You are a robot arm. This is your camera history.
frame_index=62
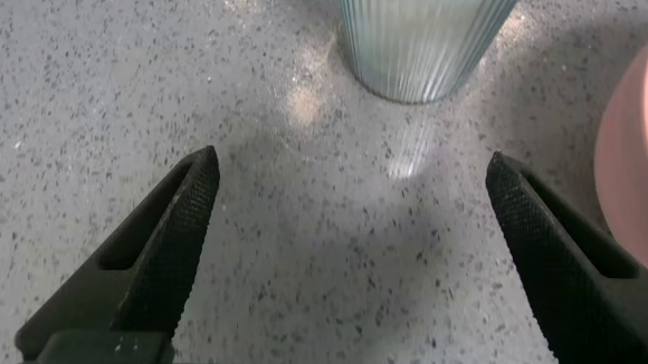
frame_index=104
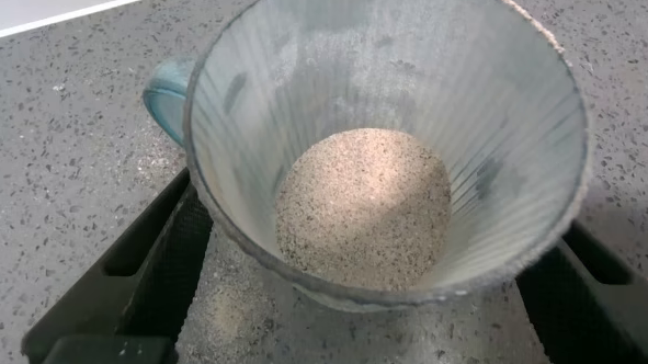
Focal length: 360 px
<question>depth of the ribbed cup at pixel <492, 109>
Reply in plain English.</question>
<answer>Looks like 0.10 metres.</answer>
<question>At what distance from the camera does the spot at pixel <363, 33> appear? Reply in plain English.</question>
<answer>0.11 metres from the camera.</answer>
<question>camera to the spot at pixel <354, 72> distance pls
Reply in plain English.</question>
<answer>That's 0.13 metres.</answer>
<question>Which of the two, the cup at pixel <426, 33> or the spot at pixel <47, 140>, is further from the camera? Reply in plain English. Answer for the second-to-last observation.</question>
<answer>The spot at pixel <47, 140> is the more distant one.</answer>
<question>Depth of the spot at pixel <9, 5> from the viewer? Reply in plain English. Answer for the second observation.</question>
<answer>About 0.22 metres.</answer>
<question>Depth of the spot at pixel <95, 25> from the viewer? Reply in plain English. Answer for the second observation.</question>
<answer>0.24 metres, roughly.</answer>
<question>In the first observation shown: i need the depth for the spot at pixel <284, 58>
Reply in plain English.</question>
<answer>The camera is 0.21 metres from the spot at pixel <284, 58>.</answer>
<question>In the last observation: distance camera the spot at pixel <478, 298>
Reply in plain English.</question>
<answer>I'd estimate 0.16 metres.</answer>
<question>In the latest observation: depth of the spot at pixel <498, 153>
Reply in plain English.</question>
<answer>I'd say 0.10 metres.</answer>
